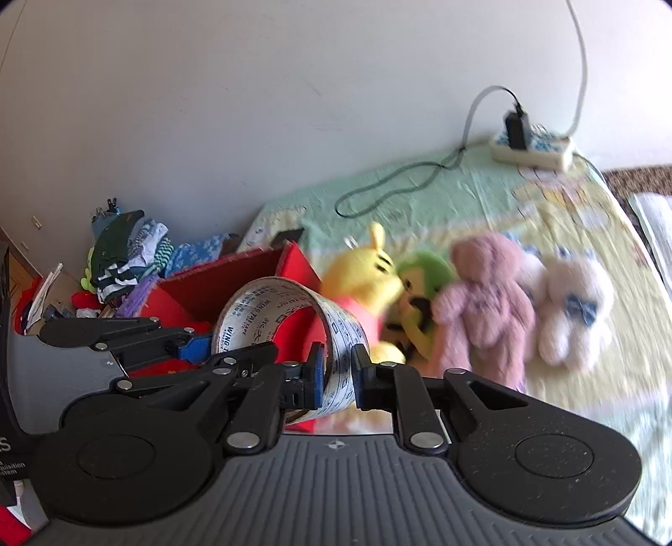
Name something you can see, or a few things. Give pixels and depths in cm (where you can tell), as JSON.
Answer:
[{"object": "tape roll", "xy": [273, 311]}, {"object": "green plush", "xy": [424, 269], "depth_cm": 33.3}, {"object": "pink bear", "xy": [483, 303], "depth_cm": 26.1}, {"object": "yellow plush bear", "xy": [361, 269], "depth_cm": 32.7}, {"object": "white bear", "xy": [571, 307], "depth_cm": 24.6}]

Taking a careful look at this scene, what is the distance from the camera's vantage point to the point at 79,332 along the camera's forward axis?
126mm

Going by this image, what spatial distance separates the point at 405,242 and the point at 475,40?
1.423 feet

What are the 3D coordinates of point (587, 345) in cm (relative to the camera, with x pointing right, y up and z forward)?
(24.3, -7.0, 22.7)

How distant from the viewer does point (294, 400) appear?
0.093 m

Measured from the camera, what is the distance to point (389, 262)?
334 millimetres

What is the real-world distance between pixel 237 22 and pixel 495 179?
2.012ft

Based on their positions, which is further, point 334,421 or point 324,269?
point 324,269

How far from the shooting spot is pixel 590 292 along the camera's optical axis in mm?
234

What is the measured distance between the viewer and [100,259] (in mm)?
736

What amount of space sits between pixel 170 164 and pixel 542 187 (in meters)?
0.922

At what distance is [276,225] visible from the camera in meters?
0.713

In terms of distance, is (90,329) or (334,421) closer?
(90,329)

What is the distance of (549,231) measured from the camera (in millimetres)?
374

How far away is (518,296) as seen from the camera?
0.256 m

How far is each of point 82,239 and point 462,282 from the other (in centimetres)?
164.2

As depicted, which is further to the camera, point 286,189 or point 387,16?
point 286,189

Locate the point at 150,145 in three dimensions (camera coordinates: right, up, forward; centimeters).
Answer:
(-54.5, 37.2, 74.4)
